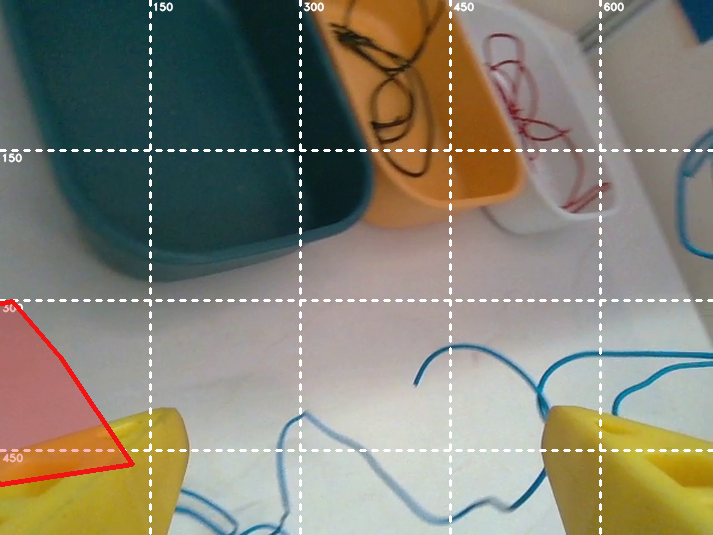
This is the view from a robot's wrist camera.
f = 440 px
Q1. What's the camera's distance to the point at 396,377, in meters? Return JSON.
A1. {"answer_m": 0.30}

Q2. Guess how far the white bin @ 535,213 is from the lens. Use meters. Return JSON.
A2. {"answer_m": 0.38}

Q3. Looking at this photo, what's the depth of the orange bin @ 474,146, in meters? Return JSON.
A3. {"answer_m": 0.39}

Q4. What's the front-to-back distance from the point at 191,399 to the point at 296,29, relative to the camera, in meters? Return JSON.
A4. {"answer_m": 0.06}

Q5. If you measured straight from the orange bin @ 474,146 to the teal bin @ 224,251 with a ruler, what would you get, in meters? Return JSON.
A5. {"answer_m": 0.28}

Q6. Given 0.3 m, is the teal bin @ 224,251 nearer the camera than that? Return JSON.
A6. {"answer": true}

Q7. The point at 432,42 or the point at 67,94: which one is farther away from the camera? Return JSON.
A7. {"answer": "point at 432,42"}

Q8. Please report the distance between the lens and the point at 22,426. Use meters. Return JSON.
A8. {"answer_m": 0.19}

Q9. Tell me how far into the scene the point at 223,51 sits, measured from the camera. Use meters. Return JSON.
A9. {"answer_m": 0.31}

